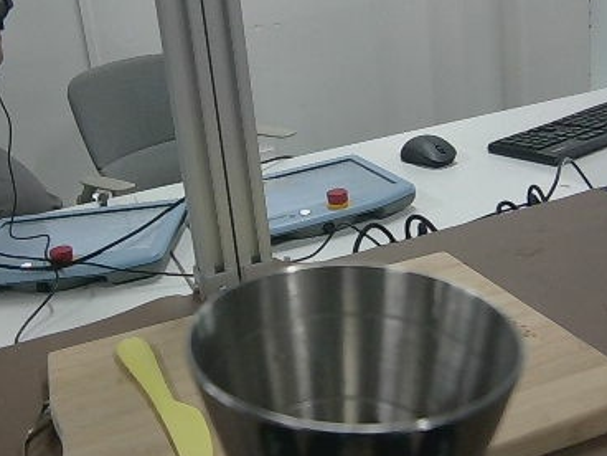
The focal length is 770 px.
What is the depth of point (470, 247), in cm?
69.2
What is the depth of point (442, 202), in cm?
110.7
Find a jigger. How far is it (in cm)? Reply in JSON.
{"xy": [355, 384], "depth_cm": 13.6}
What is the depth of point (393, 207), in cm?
107.2
